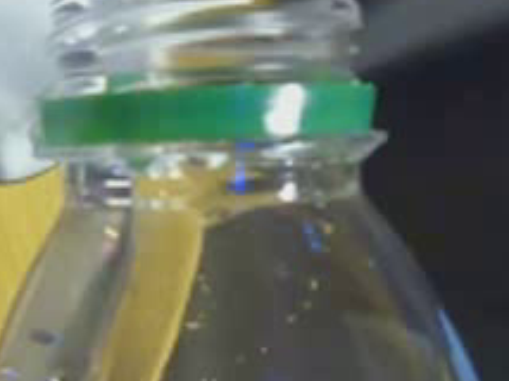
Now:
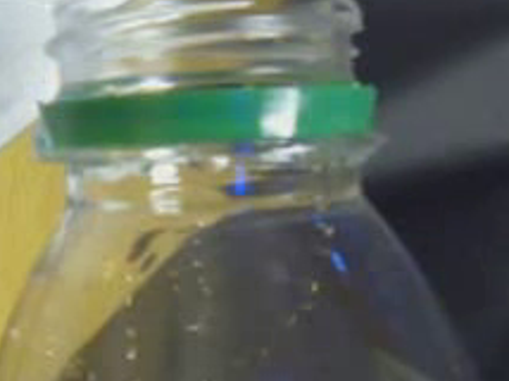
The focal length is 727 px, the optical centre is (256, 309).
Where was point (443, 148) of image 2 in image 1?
[484, 9]
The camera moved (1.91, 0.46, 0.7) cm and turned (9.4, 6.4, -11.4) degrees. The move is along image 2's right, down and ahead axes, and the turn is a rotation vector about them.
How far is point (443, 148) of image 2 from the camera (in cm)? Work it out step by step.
Match in image 1: (484, 9)
Lens distortion: too large to triangulate
Depth ≈ 51.8 cm
